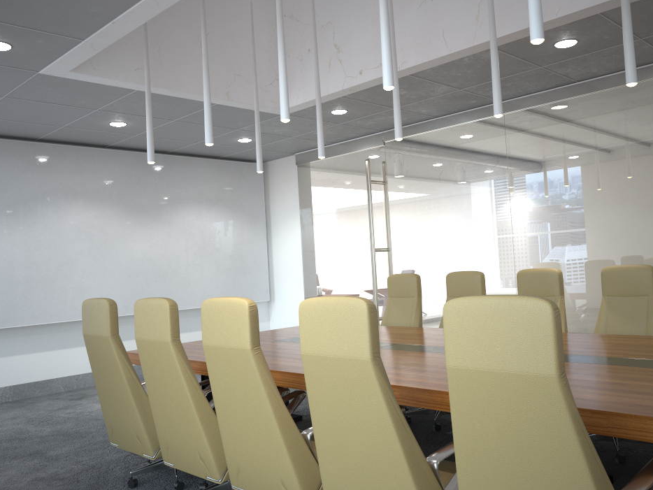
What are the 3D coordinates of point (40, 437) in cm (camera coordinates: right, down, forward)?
(-284, 191, 625)

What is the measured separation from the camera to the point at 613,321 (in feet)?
16.9

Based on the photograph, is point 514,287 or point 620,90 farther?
point 514,287

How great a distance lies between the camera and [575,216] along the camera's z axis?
7220mm

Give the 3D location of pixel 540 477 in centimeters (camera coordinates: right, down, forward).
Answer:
(74, 80, 213)

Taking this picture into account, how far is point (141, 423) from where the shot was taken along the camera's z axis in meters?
4.30

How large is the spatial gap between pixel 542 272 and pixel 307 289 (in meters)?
5.47

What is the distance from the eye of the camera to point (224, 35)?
7104 millimetres

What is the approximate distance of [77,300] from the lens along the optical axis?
28.7ft

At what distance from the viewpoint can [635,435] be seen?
7.87ft

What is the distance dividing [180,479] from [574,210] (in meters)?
5.22

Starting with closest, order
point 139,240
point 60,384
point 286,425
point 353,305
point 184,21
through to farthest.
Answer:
point 353,305 → point 286,425 → point 184,21 → point 60,384 → point 139,240

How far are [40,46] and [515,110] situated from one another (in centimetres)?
538

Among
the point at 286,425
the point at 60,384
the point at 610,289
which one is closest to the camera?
the point at 286,425

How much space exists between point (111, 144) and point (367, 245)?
4096 millimetres

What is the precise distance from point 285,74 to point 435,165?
4.45m

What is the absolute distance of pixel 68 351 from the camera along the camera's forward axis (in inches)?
348

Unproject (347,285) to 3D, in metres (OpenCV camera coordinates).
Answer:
(0.33, 0.65, 9.90)

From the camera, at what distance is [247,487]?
11.5 feet

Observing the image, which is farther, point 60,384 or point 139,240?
point 139,240

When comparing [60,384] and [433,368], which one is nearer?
[433,368]

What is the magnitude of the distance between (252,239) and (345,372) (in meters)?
8.42

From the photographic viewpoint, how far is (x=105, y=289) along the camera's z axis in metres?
9.04
